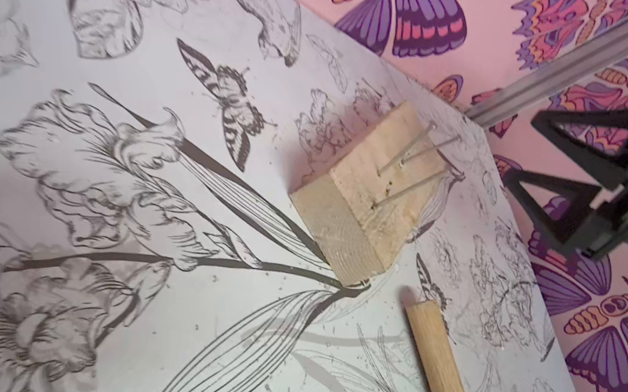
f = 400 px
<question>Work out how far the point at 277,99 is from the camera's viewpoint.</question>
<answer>0.35 metres, roughly.</answer>
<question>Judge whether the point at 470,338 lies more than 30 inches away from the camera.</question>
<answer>No.</answer>
